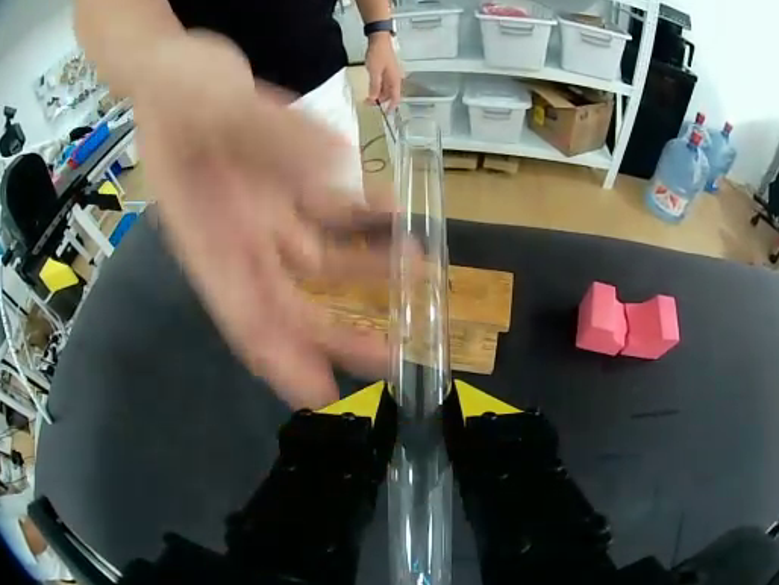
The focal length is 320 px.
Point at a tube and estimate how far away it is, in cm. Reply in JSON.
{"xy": [420, 373], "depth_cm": 9.9}
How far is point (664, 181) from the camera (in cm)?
121.0
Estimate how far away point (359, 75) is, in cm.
266.0
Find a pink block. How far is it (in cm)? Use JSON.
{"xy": [602, 323], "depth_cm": 21.1}
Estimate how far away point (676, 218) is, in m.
1.266
